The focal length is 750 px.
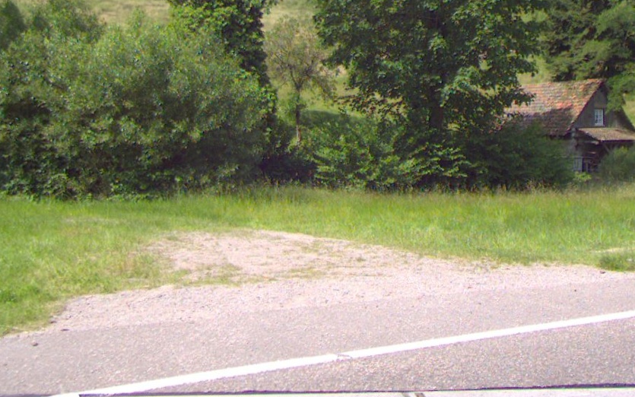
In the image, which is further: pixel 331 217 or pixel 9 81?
pixel 9 81

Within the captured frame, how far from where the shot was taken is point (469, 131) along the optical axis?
93.3 ft

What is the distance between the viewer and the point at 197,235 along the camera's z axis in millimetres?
10994

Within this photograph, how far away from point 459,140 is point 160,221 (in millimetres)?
17227

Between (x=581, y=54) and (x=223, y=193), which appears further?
(x=581, y=54)

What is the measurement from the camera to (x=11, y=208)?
1602 centimetres

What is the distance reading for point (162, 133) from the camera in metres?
17.8

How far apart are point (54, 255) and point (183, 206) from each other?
25.1 feet

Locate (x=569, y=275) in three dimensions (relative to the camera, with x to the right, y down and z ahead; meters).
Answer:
(2.45, 0.72, 7.49)

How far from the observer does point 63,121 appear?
18.6 metres

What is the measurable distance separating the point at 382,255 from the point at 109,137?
11888mm

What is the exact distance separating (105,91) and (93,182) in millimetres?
3008

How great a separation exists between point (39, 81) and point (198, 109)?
404cm

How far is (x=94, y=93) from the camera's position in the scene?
1788cm

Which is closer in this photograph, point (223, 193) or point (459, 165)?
point (223, 193)

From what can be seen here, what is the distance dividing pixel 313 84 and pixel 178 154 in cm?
5643

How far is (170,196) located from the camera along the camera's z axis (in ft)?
56.9

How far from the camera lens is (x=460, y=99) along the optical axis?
29.0 metres

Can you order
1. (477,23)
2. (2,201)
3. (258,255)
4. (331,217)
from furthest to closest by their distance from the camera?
1. (477,23)
2. (2,201)
3. (331,217)
4. (258,255)

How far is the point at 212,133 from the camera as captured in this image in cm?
1893

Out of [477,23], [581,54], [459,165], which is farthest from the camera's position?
[581,54]

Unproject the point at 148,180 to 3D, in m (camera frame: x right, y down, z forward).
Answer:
(-4.36, -0.45, 19.21)

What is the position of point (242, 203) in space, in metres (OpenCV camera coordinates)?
(-1.76, 0.10, 17.27)
